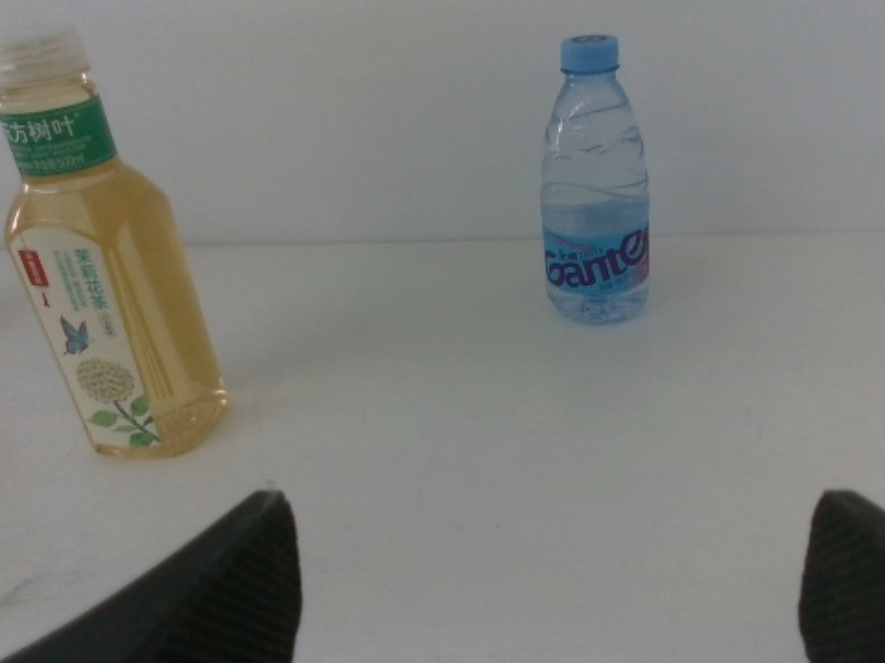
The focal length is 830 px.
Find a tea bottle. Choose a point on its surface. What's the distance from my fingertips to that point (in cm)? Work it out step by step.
Where the fingertips would meet: at (552, 552), depth ≈ 11.9 cm
Tea bottle: at (102, 277), depth ≈ 36.9 cm
Forward = object depth - fingertip depth = 36.9 - 11.9 = 25.0 cm
Right of the fingertips ≈ -18.5 cm
Down from the fingertips ≈ -5.5 cm
Straight-line distance = √(forward² + right² + down²) = √(25.0² + (-18.5)² + (-5.5)²) = 31.6 cm
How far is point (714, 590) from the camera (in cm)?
32.8
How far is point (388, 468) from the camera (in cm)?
40.6
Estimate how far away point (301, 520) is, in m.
0.377
